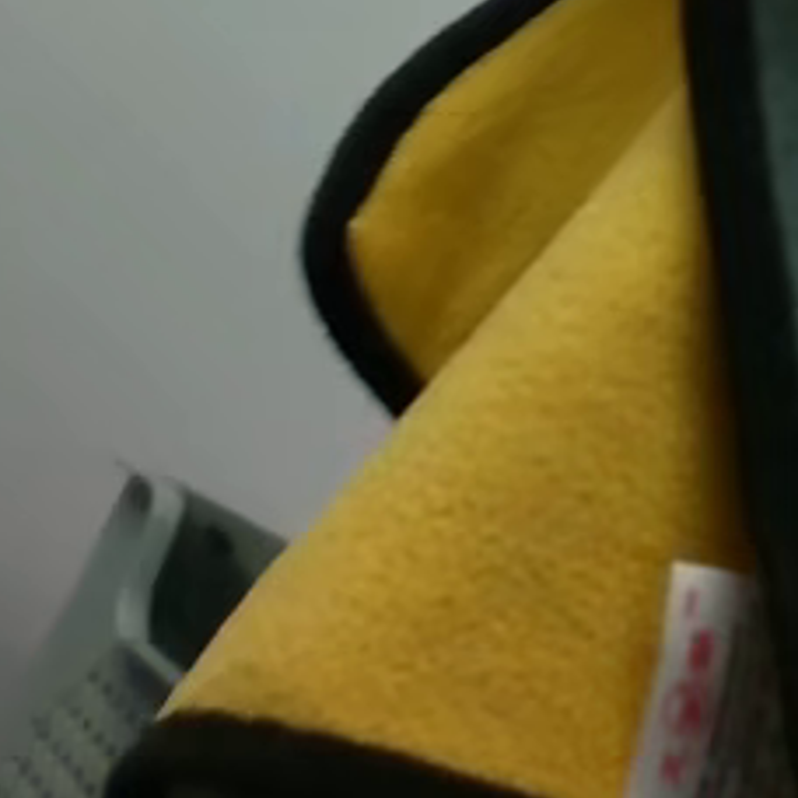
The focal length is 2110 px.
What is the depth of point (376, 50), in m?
0.821
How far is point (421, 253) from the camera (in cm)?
29.2
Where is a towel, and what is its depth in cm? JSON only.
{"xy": [736, 260], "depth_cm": 22.6}
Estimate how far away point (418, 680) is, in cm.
21.1
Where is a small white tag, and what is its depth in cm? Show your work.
Pixel: (712, 785)
Edges: (650, 704), (781, 731)
Apparent size = sqrt((781 - 650)^2 + (731 - 704)^2) = 134 px
True size ≈ 1.3 cm
Distance = focal length * true size / apparent size = 2110 * 1.3 / 134 = 20.5 cm
